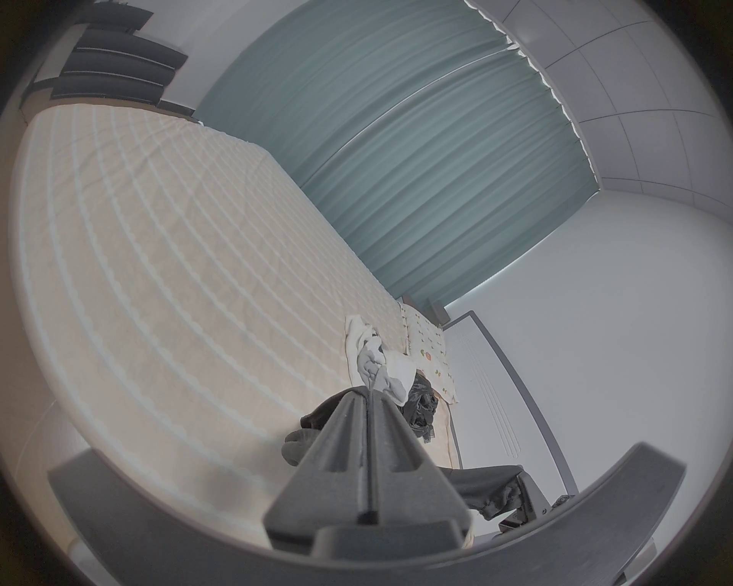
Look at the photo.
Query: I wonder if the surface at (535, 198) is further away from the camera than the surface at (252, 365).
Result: Yes
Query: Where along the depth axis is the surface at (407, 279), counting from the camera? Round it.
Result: Looks like 182 centimeters.
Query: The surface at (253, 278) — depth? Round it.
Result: Maybe 48 centimeters.
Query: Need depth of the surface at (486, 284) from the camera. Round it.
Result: It's about 168 centimeters away.
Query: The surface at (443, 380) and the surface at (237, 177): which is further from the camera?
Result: The surface at (443, 380) lies farther out.
